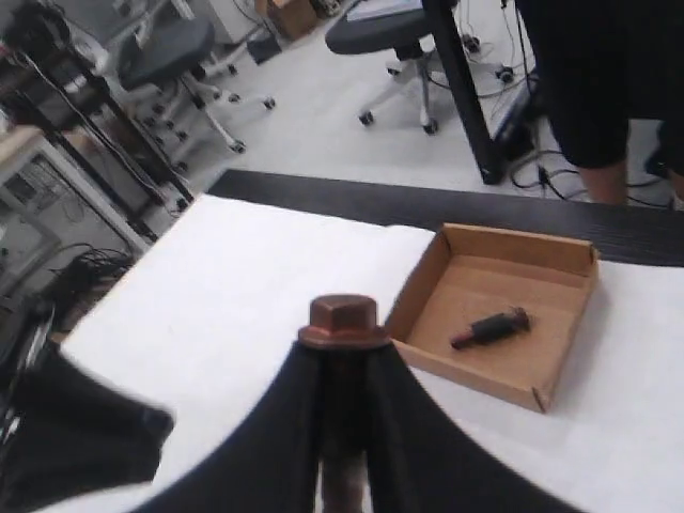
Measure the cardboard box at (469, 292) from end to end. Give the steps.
Physical size: about 16.4 cm
Endpoints: (412, 272), (574, 331)
Size in pixels = sqrt((574 - 412)^2 + (331 - 272)^2) = 172 px
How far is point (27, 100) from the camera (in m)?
1.77
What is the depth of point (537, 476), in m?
0.40
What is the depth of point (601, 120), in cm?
98.2
